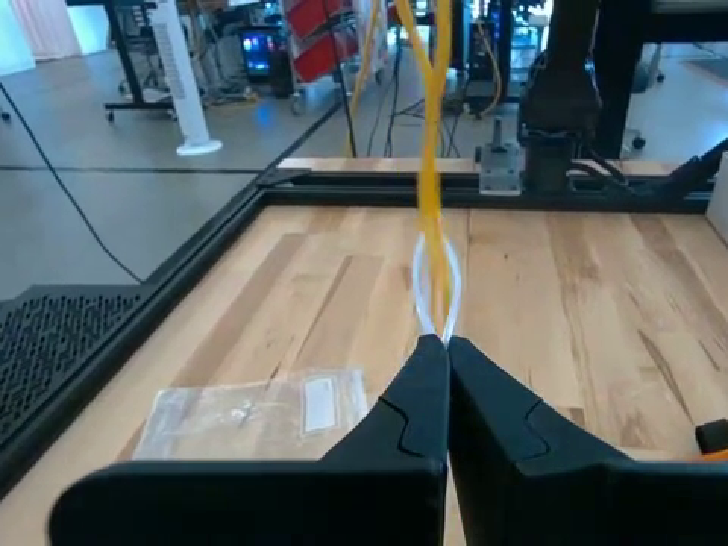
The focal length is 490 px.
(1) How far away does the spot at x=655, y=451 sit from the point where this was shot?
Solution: Approximately 11.6 in.
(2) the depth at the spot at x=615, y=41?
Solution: Its depth is about 31.2 in.
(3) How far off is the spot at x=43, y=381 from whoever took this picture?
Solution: It's roughly 25.0 in from the lens.
